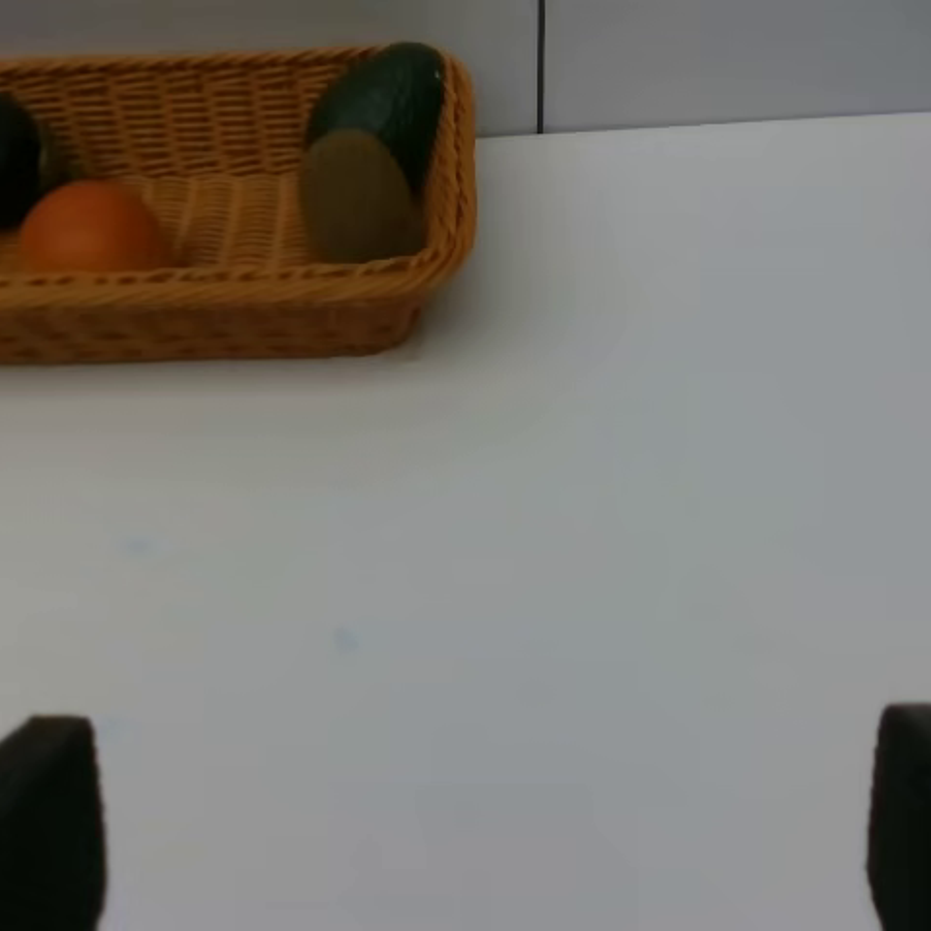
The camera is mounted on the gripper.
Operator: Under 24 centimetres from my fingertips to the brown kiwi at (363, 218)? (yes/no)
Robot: No.
